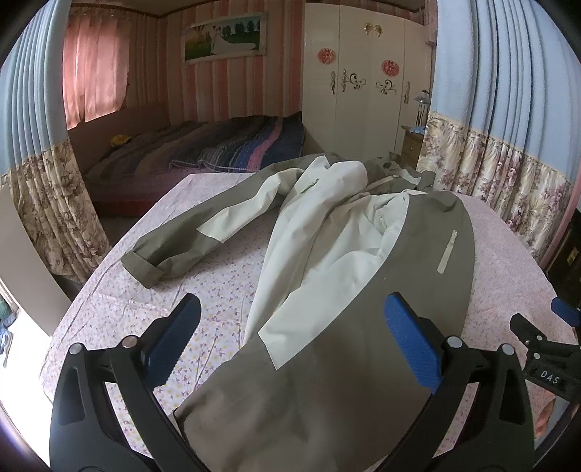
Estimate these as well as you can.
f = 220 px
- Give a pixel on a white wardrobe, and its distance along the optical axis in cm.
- [363, 84], 215.5cm
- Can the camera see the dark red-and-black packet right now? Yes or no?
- no
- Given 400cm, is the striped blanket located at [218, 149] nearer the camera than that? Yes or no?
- yes
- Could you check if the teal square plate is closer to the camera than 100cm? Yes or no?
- This image doesn't seem to have a teal square plate in it.
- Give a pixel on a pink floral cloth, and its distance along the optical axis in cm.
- [211, 276], 32.9cm
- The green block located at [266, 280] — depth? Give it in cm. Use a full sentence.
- I don't see the green block anywhere in the frame.
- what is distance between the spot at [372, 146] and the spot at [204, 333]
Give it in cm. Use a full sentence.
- The Euclidean distance from the spot at [372, 146] to the spot at [204, 333] measures 290.3cm.
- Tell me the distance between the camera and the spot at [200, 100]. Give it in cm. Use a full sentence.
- The range from the camera to the spot at [200, 100] is 288.1cm.
